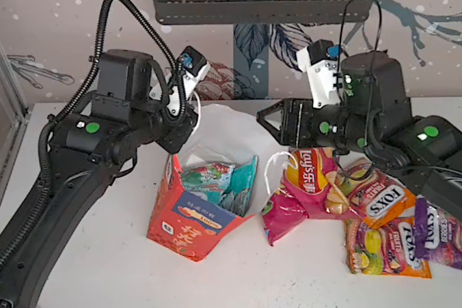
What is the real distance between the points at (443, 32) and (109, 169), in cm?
88.2
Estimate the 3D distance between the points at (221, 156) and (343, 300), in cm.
36.8
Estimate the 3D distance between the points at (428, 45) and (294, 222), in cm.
54.1
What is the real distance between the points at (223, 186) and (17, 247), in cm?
53.3
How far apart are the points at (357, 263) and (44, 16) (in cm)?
83.4
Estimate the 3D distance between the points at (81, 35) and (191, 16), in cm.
32.5
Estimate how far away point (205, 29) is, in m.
1.129
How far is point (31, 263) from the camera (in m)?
0.465
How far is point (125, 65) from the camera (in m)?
0.584
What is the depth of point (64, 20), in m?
1.088
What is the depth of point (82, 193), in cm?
52.6
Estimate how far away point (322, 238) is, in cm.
98.7
